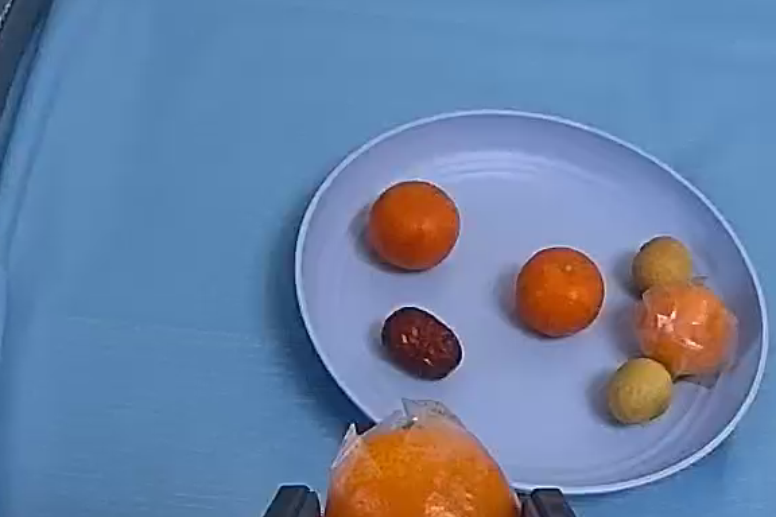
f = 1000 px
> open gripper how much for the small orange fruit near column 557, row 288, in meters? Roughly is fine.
Roughly 0.04 meters
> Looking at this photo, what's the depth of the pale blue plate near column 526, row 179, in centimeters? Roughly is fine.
Roughly 47 centimeters
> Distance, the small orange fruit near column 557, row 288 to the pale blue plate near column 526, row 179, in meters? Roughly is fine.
Roughly 0.08 meters
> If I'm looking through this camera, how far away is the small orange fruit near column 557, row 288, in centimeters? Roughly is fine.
Roughly 41 centimeters
